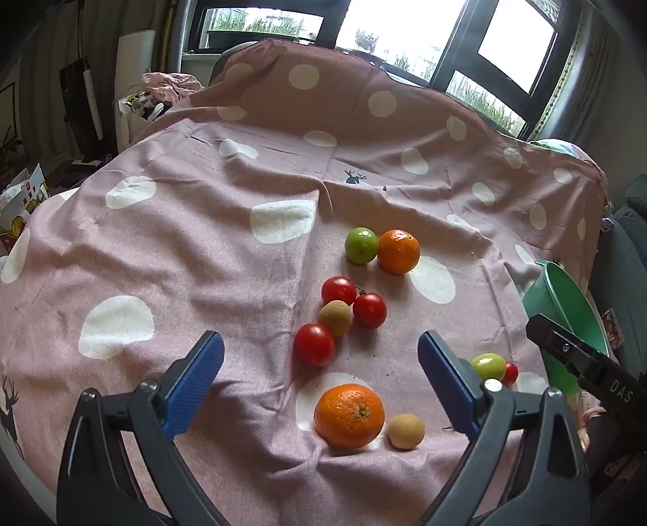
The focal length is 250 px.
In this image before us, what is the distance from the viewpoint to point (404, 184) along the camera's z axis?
0.417 metres

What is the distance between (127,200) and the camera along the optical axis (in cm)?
20.8

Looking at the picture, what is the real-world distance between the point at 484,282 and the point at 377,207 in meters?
0.174

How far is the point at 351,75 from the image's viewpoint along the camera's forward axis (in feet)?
1.443

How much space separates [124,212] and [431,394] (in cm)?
34.5

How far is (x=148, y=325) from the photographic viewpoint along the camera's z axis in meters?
0.146

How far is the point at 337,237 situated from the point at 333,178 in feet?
0.438

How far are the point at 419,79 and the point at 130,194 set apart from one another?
4.305 ft

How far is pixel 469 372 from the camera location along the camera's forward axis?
0.232 feet

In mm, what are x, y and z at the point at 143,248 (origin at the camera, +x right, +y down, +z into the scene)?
(-166, -15, 183)

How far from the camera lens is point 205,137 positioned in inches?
13.59

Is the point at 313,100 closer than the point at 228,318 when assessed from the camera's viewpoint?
No

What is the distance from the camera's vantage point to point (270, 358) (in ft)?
0.446

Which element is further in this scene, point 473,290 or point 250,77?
point 250,77

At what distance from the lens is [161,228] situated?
20.1 cm

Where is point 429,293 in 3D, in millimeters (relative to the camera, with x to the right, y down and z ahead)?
(116, 32, 255)

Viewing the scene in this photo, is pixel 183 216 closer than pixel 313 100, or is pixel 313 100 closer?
pixel 183 216

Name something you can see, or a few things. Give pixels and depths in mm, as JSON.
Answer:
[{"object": "red tomato", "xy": [314, 345], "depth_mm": 158}, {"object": "pink spotted cloth", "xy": [201, 251], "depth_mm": 197}, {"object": "tan longan", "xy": [406, 431], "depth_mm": 130}]
